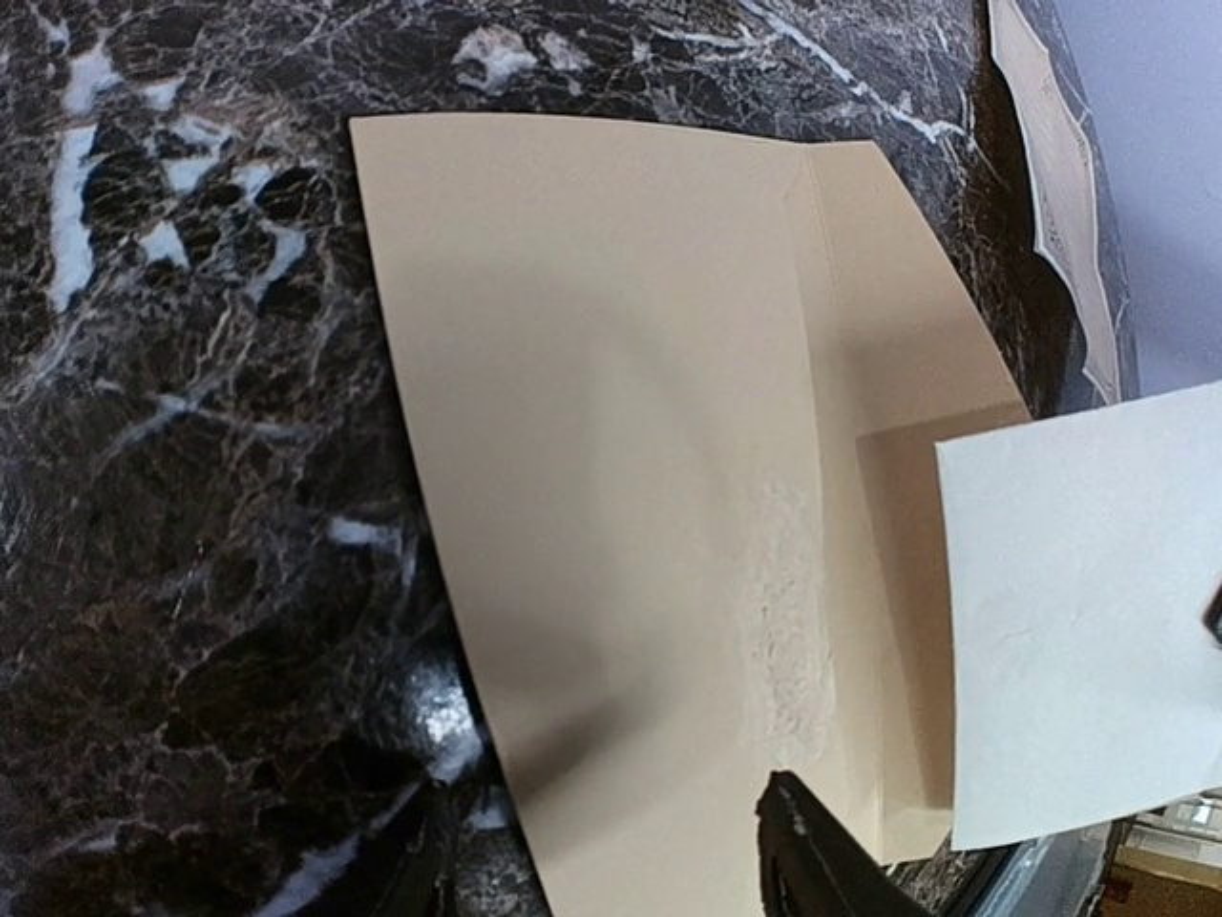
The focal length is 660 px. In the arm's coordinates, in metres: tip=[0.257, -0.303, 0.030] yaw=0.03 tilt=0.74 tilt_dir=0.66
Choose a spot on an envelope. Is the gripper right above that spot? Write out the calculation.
Envelope: pixel (690, 352)
Going straight down, the gripper lands at: (553, 771)
Offset right in the picture ≈ 0.030 m
Offset up in the picture ≈ 0.073 m
Picture right, in the arm's axes = (cos(yaw), sin(yaw)) = (cos(0.03), sin(0.03)) = (1.000, 0.030)
Picture up, in the arm's axes = (-sin(yaw), cos(yaw)) = (-0.030, 1.000)
Move = offset right × picture right + offset up × picture up = 0.030 × (1.000, 0.030) + 0.073 × (-0.030, 1.000) = (0.028, 0.074) m
Goal = tip + move = (0.257, -0.303) + (0.028, 0.074) = (0.285, -0.229) m
Distance to move = √(0.028² + 0.074²) = 0.079 m
Lined up (within 0.02 m)? 0.079 ≥ 0.02, so no
